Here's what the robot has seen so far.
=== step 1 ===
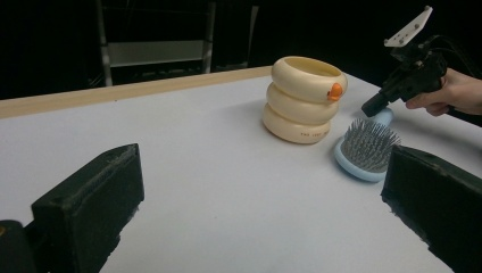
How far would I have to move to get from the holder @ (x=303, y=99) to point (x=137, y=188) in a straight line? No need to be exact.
265 millimeters
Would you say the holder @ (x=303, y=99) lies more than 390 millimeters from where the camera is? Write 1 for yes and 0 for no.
0
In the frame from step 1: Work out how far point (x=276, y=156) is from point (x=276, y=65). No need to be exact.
120 millimeters
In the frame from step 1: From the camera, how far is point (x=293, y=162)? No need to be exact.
313 millimeters
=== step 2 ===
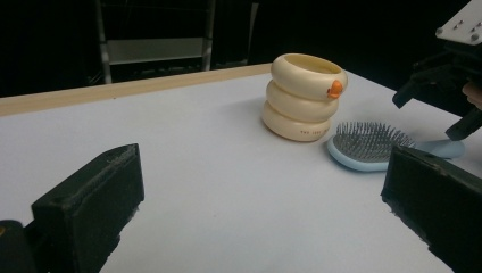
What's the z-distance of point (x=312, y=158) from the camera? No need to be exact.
322 millimeters
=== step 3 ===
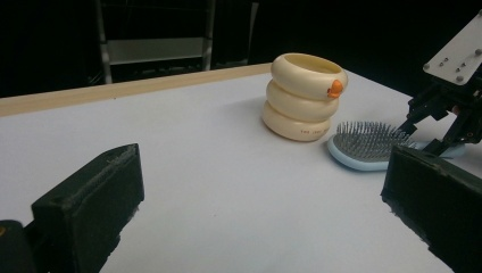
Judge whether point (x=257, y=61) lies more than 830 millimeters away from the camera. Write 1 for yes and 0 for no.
1
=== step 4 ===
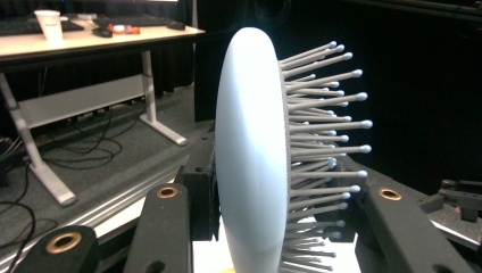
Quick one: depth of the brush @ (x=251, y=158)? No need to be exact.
63 millimeters
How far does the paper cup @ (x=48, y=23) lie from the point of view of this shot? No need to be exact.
879 millimeters
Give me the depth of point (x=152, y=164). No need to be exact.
1512 millimeters
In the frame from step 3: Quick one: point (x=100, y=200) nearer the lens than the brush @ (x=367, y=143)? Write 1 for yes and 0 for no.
1
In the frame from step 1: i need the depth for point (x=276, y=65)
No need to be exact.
328 millimeters
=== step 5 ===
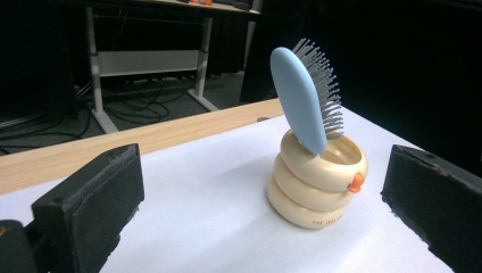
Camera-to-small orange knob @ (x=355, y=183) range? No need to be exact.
254 millimeters
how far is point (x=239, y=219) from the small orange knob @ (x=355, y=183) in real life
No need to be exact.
136 millimeters
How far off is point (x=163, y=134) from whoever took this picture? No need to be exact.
434 millimeters
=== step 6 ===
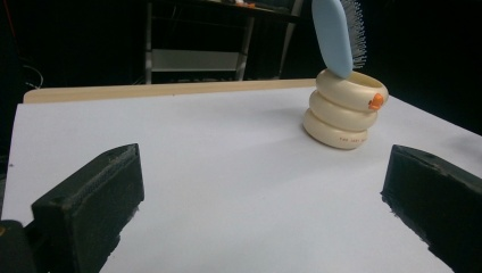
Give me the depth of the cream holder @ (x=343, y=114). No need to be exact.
342 millimeters
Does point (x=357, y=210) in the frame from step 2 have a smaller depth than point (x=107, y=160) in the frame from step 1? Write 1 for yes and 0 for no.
0
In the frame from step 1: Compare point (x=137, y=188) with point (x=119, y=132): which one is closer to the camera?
point (x=137, y=188)
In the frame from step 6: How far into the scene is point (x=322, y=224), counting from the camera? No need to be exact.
241 millimeters
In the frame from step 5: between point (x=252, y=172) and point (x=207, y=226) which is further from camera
point (x=252, y=172)
